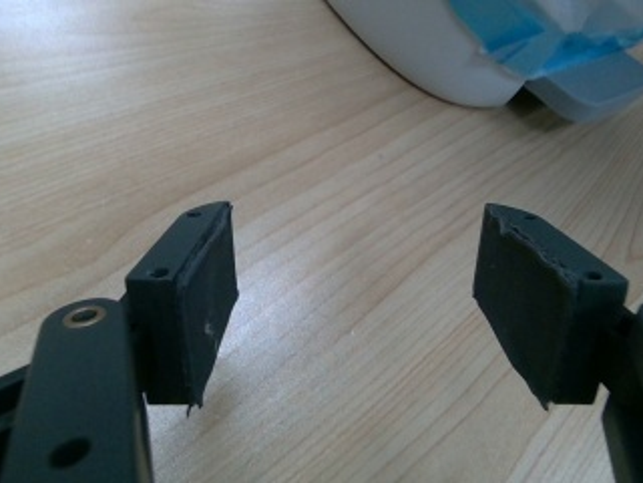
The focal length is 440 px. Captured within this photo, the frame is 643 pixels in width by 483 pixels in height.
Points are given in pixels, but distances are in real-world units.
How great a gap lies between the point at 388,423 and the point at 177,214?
0.337 feet

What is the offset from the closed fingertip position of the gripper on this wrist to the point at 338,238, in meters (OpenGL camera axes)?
(-0.005, 0.003, -0.058)

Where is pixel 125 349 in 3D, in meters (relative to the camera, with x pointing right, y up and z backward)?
(-0.029, -0.016, -0.065)

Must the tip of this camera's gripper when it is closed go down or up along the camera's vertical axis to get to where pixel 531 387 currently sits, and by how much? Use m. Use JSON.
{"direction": "down", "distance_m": 0.028}

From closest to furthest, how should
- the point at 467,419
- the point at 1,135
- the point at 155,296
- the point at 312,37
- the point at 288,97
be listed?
the point at 155,296
the point at 467,419
the point at 1,135
the point at 288,97
the point at 312,37

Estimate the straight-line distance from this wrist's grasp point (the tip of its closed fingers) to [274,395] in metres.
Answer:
0.057

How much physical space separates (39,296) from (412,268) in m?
0.127

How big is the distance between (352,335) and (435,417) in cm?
3.7

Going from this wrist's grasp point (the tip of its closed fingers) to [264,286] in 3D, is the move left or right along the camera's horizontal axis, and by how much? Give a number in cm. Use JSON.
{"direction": "left", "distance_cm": 3.2}

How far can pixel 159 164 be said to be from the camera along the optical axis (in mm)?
171

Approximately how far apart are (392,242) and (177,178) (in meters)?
0.087

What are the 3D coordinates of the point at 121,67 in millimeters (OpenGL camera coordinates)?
(-88, 77, -193)

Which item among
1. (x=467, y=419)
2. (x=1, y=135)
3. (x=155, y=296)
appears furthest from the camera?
(x=1, y=135)

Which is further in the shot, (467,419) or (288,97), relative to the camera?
(288,97)

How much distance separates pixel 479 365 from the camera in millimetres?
153

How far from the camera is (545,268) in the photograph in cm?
8.3

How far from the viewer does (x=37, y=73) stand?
0.598 feet

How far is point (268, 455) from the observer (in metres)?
0.125

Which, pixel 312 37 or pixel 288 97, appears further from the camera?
pixel 312 37

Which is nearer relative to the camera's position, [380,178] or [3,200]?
[3,200]

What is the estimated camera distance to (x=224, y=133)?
185 mm

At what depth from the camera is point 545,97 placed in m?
0.211

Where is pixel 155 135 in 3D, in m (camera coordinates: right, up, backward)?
(-0.067, 0.043, -0.177)

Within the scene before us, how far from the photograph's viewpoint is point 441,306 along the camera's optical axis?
16.2cm

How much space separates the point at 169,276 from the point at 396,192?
0.129 meters

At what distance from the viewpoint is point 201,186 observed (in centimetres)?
16.9

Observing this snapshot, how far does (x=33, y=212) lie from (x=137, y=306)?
102 millimetres
